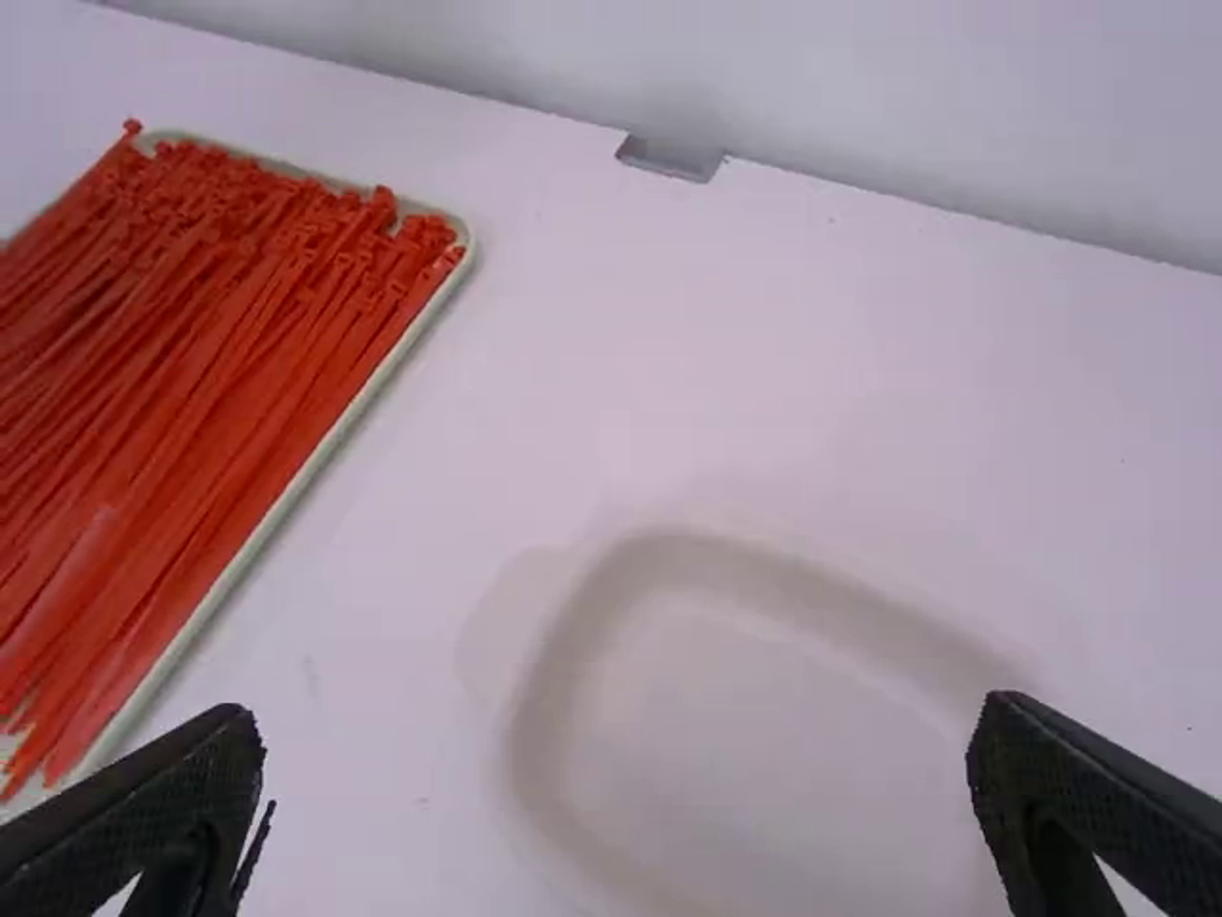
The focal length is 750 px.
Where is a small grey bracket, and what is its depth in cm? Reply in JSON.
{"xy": [669, 157], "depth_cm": 47.7}
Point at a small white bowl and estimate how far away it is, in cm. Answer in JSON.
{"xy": [745, 726], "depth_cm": 29.0}
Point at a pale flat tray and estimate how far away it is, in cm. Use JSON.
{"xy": [256, 543], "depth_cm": 33.2}
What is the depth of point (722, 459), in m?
0.356
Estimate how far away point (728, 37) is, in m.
0.431
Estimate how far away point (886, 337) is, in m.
0.391
